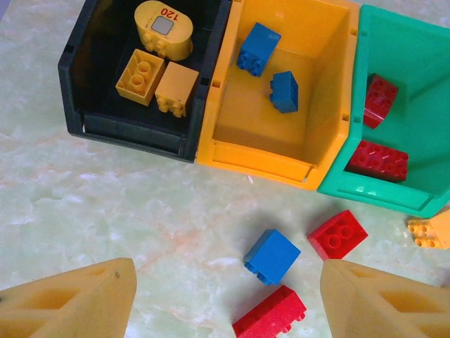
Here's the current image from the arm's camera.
**Question:** Is the blue brick at (260, 44) broader than 60 mm? Yes or no?
**Answer:** no

**Question:** Ignoring left and right, is the orange bin at (247, 137) up or down from the blue brick at (260, 44) in the picture?
**Answer:** down

